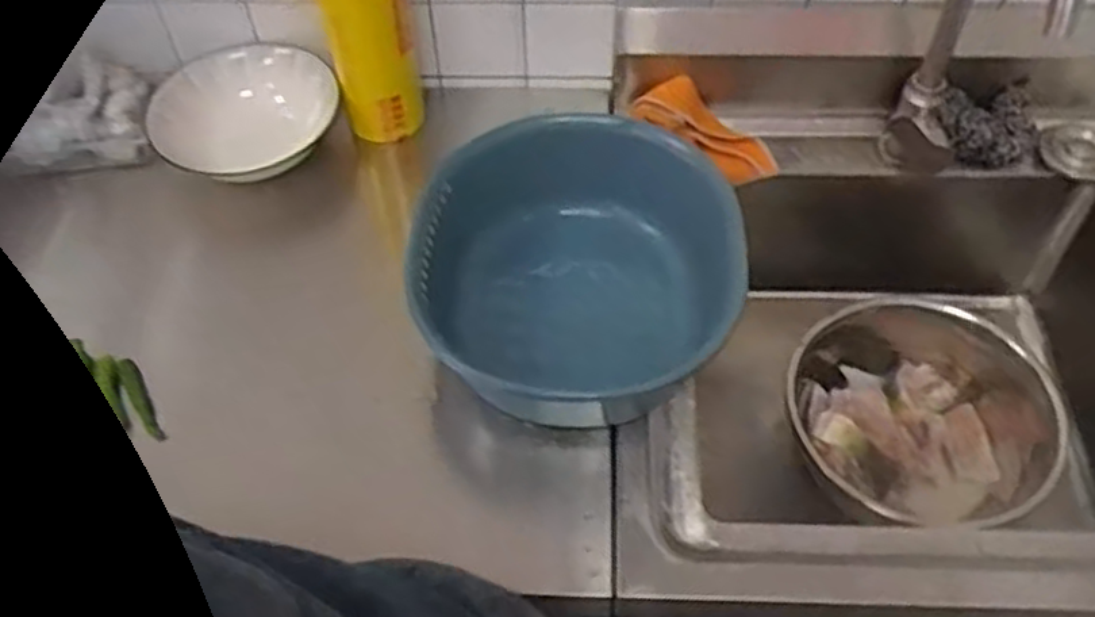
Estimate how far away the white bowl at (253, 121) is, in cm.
104.5
